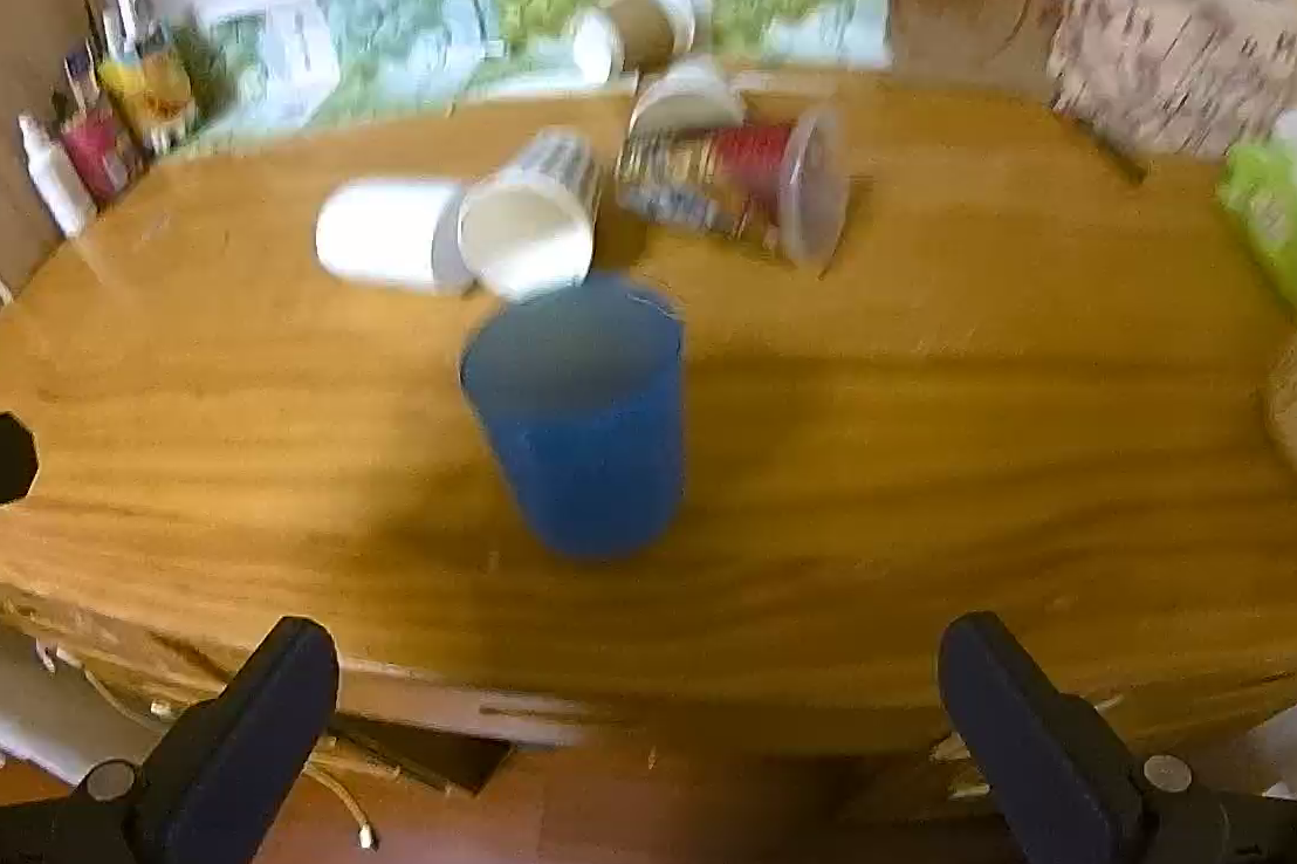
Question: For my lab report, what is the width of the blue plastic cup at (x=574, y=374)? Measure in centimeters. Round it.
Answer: 6

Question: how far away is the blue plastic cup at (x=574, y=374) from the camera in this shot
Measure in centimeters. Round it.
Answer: 22

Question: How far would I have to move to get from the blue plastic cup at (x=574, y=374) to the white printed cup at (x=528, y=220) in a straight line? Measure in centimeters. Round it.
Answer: 17

